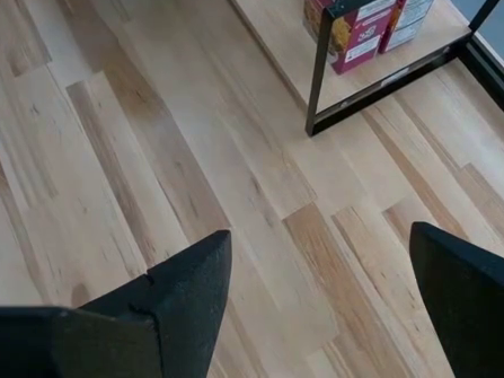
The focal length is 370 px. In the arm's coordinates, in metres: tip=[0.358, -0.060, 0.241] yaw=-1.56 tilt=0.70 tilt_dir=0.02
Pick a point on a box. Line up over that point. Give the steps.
Box: at (360, 27)
Going straight down, the gripper lands at: (302, 285)
Offset right in the image ≈ 0.047 m
Offset up in the image ≈ 0.197 m
Image right, in the arm's axes = (cos(yaw), sin(yaw)) = (cos(-1.56), sin(-1.56)) = (0.011, -1.000)
Image up, in the arm's axes = (-sin(yaw), cos(yaw)) = (1.000, 0.011)
Move = offset right × image right + offset up × image up = 0.047 × (0.011, -1.000) + 0.197 × (1.000, 0.011) = (0.198, -0.045) m
Goal = tip + move = (0.358, -0.060) + (0.198, -0.045) = (0.556, -0.105) m
Distance to move = √(0.198² + (-0.045)²) = 0.203 m
Lined up before the move (within 0.02 m)? 0.203 ≥ 0.02, so no
